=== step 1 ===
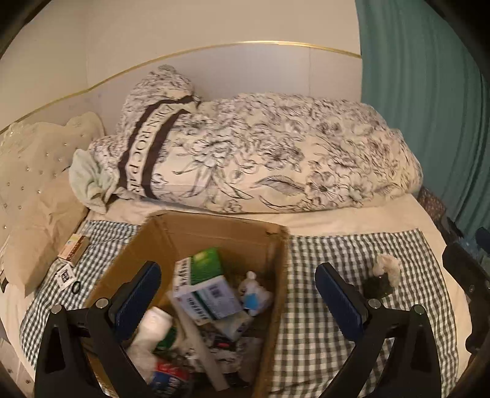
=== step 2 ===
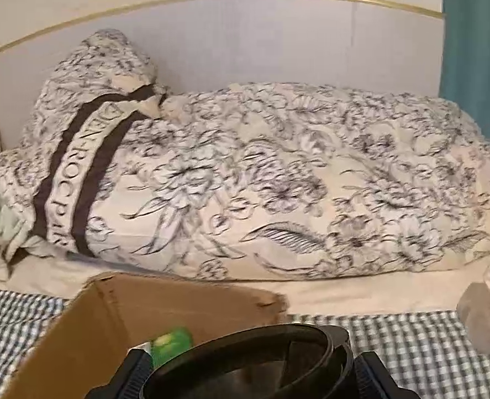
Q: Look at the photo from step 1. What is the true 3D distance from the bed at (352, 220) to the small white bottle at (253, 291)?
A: 35.4 cm.
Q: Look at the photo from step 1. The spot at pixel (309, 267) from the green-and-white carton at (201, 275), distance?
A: 23.0 cm.
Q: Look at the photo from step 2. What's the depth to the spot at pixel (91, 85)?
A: 75.5 cm.
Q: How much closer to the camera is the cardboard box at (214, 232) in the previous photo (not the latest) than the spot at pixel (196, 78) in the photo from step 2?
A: 92.0 cm.
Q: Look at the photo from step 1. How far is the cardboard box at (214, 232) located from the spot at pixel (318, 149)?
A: 38.4 cm.
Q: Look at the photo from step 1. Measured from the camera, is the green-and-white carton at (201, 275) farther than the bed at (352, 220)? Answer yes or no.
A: No.
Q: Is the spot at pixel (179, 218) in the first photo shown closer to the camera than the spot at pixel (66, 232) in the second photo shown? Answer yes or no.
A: Yes.
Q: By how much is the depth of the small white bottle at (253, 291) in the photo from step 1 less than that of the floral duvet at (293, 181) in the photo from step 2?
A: 29.4 cm.
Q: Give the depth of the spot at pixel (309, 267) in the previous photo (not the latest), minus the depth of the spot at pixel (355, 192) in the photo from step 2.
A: -21.7 cm.
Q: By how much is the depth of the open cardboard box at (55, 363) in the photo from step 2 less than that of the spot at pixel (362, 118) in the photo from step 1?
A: 26.0 cm.
